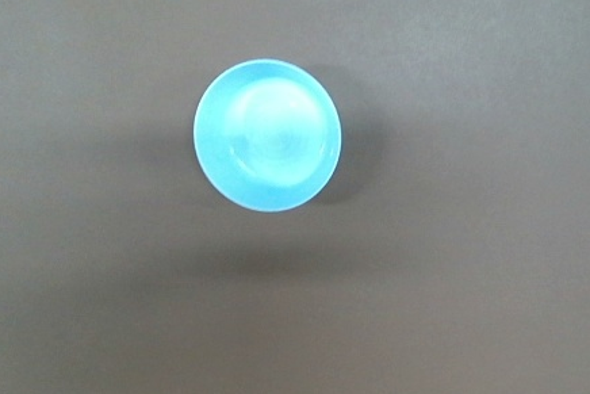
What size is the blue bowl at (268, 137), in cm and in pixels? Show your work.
Physical size ≈ 12.3 cm
Edge pixels: (267, 60), (267, 211)
Size in the image = 211 − 60 = 151 px
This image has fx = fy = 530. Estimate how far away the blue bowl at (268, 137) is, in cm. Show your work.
Depth = focal length × physical size ÷ size in the image = 530 × 12.3 ÷ 151 = 43.2 cm
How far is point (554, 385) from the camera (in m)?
0.524
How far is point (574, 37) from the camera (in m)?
0.423
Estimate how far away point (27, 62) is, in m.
0.459
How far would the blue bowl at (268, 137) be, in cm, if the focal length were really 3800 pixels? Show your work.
Depth = focal length × physical size ÷ size in the image = 3800 × 12.3 ÷ 151 = 309.5 cm
